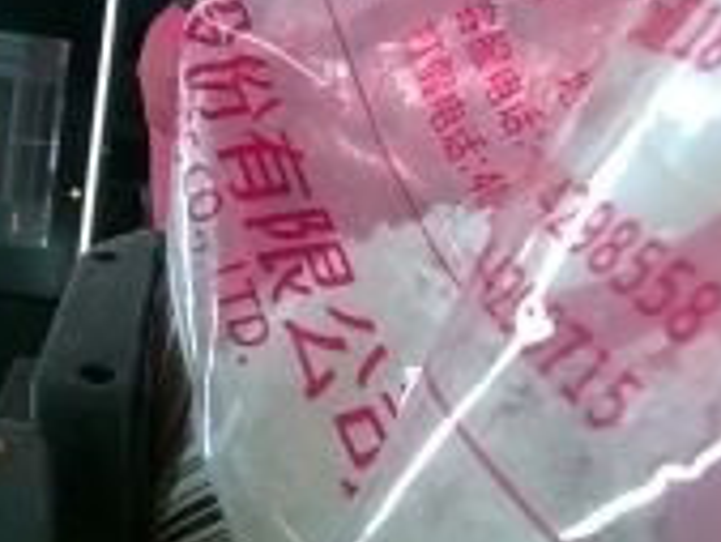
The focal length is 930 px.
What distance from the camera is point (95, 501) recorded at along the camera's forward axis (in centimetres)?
8.3

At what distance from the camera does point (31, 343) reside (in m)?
1.82

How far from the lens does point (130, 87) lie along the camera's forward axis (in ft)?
5.89

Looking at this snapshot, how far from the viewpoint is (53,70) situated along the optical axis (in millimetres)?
1749

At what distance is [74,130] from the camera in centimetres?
176.0

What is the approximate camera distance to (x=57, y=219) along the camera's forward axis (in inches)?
69.63

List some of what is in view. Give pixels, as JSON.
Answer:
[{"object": "bag", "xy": [650, 360]}]

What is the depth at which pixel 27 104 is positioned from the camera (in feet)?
5.72

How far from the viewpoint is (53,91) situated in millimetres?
1751
